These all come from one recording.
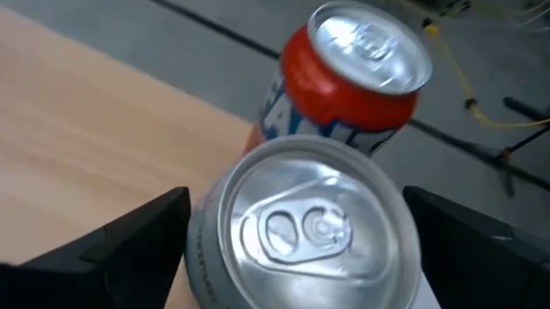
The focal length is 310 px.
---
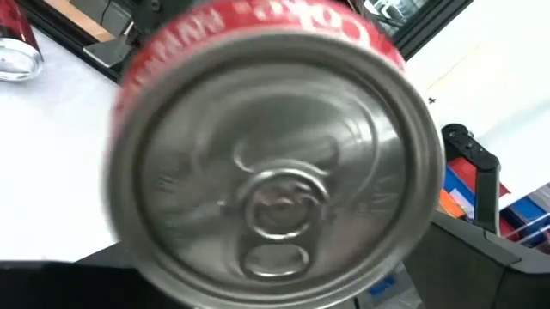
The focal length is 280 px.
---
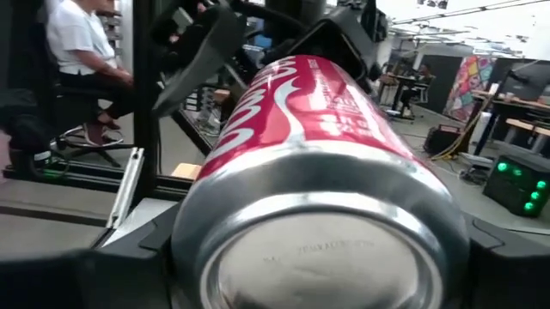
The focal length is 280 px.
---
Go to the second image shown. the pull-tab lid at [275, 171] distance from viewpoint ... 54 millimetres
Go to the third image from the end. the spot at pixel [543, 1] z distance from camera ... 3099 millimetres
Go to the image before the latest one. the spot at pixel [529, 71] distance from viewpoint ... 2427 millimetres
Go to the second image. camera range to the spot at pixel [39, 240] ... 276 millimetres
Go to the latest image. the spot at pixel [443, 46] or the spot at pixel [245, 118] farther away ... The spot at pixel [443, 46]
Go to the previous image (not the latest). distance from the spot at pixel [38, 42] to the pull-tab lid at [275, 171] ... 607 millimetres
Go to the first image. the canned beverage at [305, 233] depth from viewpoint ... 79 millimetres
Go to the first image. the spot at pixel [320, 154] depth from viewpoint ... 92 millimetres
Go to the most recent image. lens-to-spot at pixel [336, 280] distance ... 65 millimetres
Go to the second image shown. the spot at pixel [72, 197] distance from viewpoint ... 327 millimetres
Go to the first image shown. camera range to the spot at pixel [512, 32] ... 2959 millimetres
